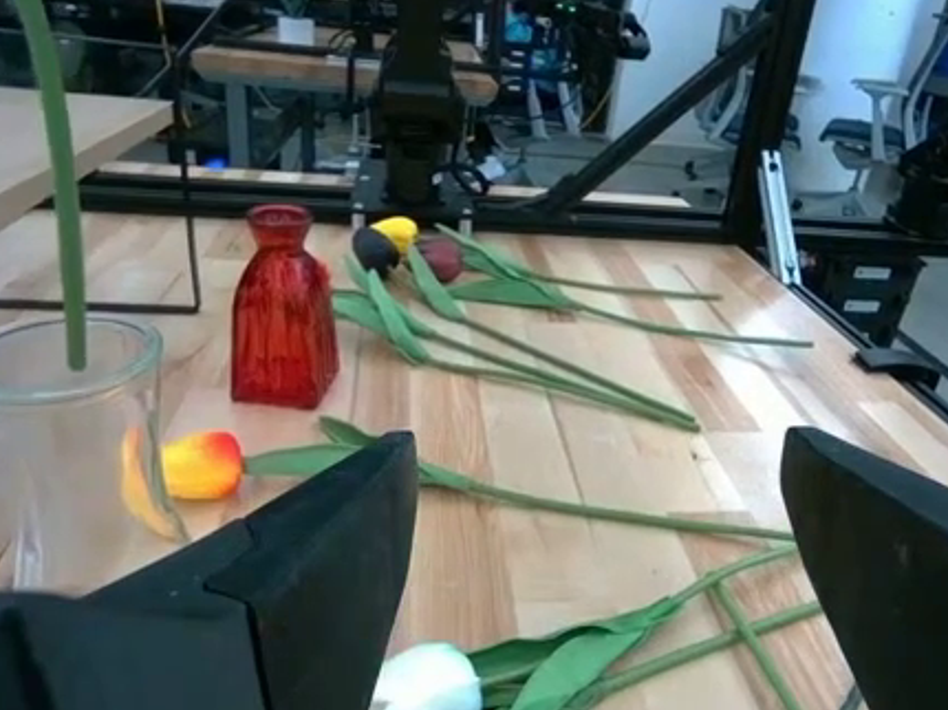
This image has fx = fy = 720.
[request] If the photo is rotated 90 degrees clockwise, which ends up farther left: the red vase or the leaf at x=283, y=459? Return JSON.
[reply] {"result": "the leaf"}
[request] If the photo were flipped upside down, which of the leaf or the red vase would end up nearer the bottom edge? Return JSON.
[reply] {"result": "the red vase"}
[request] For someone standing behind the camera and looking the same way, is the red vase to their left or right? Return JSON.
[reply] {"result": "left"}
